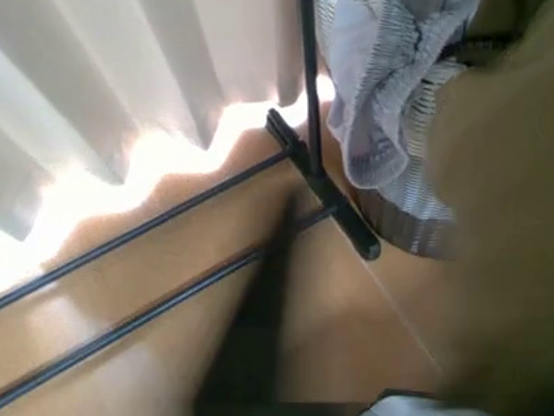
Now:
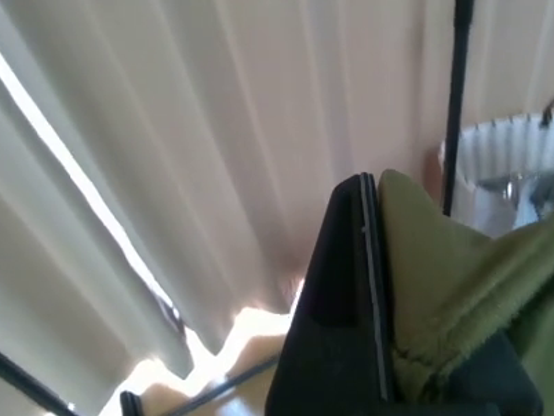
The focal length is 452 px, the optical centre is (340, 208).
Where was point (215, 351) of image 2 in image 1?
[19, 242]
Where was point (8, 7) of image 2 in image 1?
out of view
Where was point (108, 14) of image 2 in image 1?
out of view
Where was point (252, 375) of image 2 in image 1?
[73, 270]
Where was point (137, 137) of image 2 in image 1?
out of view
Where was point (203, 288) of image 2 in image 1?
out of view
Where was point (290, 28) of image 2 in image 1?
out of view
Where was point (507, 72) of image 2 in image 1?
out of view
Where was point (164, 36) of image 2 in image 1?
out of view
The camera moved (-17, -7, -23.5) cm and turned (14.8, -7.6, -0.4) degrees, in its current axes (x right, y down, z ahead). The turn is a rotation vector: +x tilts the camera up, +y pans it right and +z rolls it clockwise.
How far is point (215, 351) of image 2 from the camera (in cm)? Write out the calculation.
Same point in image 1: (19, 242)
Lens distortion: small
Without the rotation = (19, 242) rotated by (-14.8, 7.6, 0.4) degrees = (88, 355)
Shift in x = 88 - 215 = -127 px
Pixels from centre = 88 - 340 = -252 px
Depth = (focal length * move right - pixels from centre * move ahead) / shift = (452 * (-17) - (-252) * (-23.5)) / (-127) = (-7684 - 5922) / (-127) = -13606 / (-127) = 107.1 cm
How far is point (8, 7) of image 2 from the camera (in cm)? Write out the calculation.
Same point in image 1: out of view, so can't triangulate
Depth ≈ 48.2 cm
